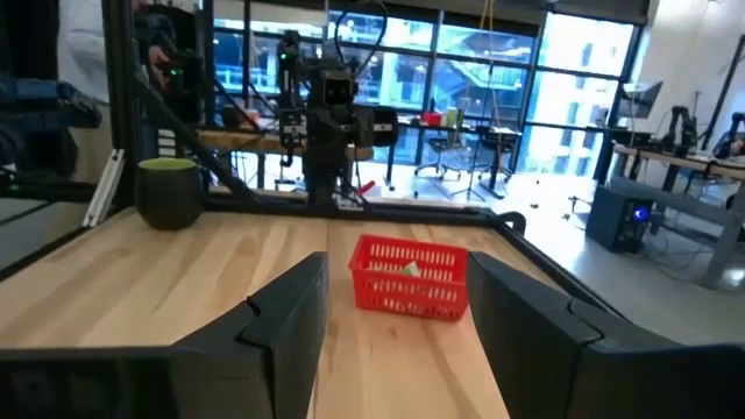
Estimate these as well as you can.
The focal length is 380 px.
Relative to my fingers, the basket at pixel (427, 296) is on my right.
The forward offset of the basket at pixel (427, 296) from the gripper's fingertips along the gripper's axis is 0.271 m.
